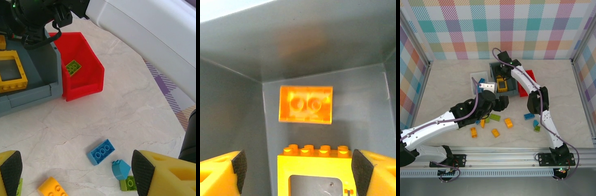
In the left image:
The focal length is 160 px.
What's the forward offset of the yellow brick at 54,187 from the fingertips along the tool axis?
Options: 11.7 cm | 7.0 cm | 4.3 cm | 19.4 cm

11.7 cm

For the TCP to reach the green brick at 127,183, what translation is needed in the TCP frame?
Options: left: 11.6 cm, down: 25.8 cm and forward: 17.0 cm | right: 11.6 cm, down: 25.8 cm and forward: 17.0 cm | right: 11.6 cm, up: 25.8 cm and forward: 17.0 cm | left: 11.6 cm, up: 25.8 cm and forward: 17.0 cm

right: 11.6 cm, down: 25.8 cm and forward: 17.0 cm

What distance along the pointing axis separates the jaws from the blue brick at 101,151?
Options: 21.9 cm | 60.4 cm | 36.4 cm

21.9 cm

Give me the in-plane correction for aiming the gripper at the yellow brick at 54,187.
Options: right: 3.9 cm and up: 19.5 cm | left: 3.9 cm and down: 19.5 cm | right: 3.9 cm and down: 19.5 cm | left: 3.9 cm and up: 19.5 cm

left: 3.9 cm and down: 19.5 cm

